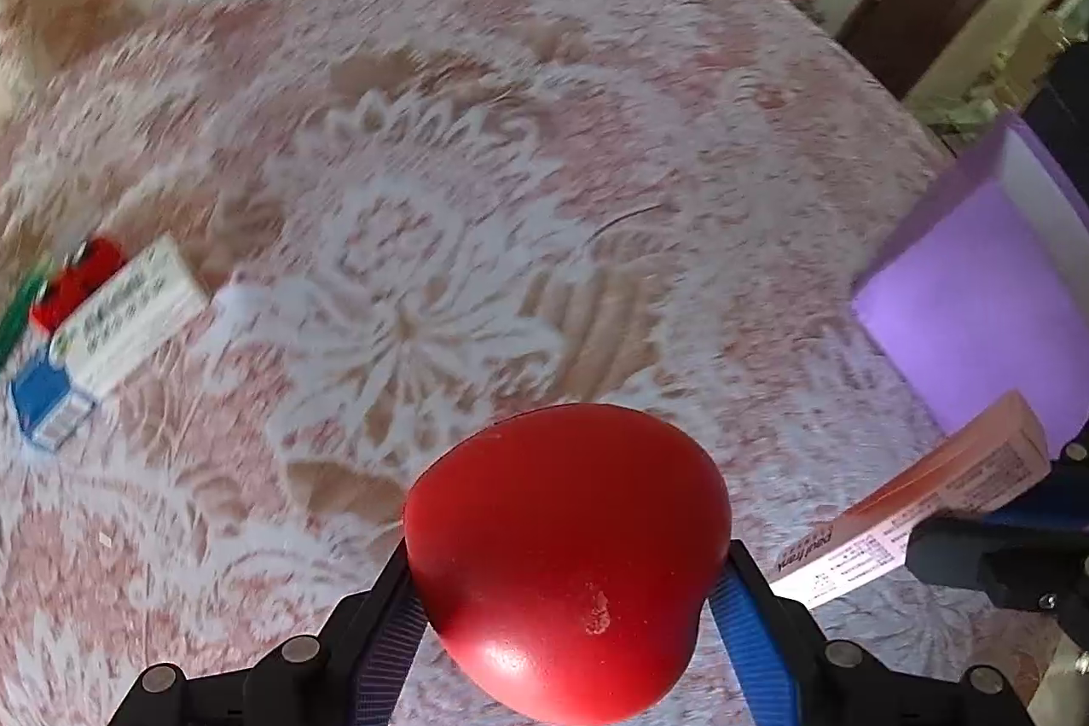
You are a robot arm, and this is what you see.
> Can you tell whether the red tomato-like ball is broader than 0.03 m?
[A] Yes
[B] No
[A]
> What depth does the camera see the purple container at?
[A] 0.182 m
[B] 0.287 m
[A]
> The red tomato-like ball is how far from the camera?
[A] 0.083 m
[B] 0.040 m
[A]
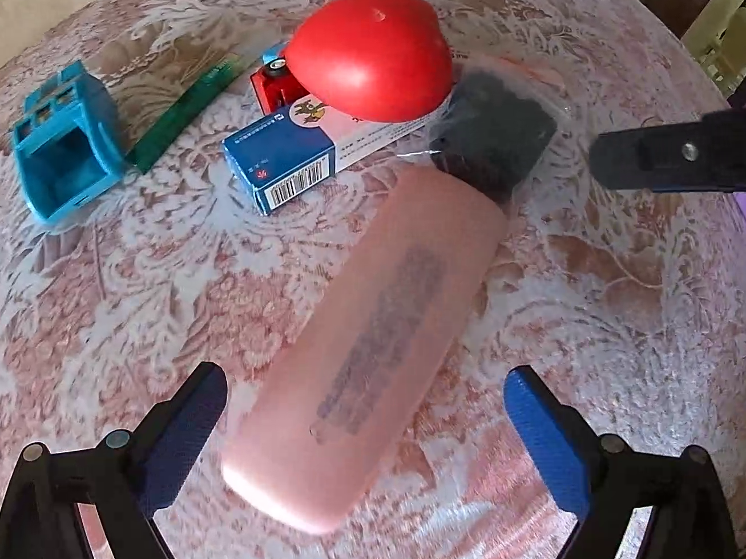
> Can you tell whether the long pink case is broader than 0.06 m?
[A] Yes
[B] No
[B]
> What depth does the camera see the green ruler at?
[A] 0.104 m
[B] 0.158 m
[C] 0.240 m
[B]
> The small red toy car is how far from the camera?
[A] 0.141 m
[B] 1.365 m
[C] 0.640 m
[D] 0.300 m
[A]
